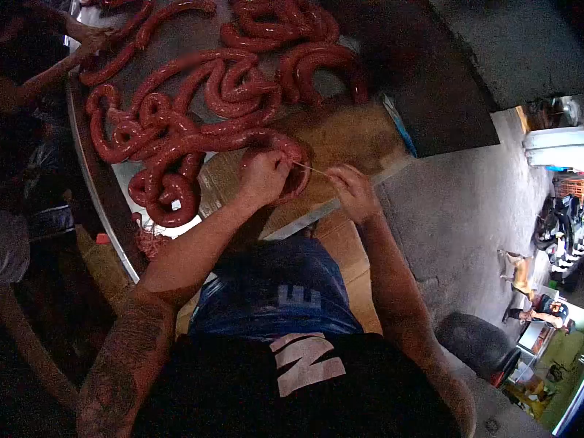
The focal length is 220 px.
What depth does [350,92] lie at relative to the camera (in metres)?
0.523

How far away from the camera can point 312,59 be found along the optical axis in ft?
1.630

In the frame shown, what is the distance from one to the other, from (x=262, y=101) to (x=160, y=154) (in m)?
0.275

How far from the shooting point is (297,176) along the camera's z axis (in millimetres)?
478

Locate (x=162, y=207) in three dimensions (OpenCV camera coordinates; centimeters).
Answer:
(-30.7, -3.0, 46.9)

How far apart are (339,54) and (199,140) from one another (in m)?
0.458

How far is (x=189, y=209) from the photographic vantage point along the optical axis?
495 millimetres

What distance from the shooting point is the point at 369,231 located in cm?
39.2

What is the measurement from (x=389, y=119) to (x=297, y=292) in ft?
1.743

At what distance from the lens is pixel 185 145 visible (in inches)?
17.97

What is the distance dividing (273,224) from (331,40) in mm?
569

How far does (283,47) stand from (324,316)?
25.32 inches

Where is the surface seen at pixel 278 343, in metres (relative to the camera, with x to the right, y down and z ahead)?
(-0.015, 0.144, 0.229)

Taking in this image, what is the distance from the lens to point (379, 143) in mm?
550

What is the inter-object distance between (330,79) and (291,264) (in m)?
0.495

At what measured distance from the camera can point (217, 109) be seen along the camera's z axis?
18.71 inches

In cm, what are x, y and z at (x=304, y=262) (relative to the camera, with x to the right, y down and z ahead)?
(3.0, 10.4, 52.9)

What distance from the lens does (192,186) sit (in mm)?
489
